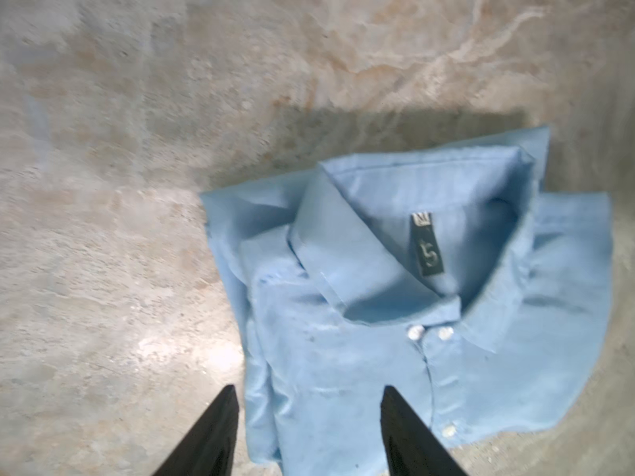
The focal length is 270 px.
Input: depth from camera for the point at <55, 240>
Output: 6 inches, roughly.
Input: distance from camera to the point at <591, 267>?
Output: Its depth is about 8 inches.
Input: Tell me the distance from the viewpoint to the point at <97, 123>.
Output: Close to 6 inches.
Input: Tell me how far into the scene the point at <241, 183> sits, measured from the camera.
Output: That's 7 inches.
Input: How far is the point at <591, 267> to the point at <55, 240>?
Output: roughly 14 inches
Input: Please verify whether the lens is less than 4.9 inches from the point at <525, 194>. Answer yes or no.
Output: No
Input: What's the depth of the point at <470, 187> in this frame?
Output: Roughly 7 inches from the viewpoint.
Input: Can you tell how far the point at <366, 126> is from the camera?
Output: 8 inches.
